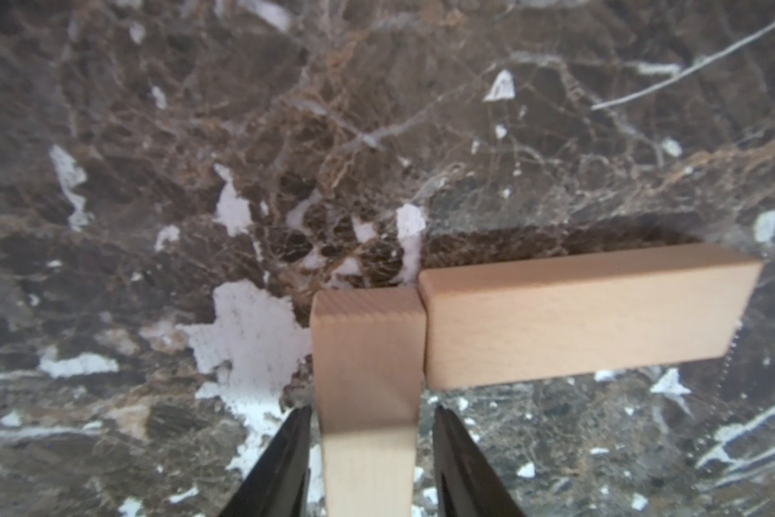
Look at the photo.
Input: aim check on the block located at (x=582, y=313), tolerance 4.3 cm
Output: No
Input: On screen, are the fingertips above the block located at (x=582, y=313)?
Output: No
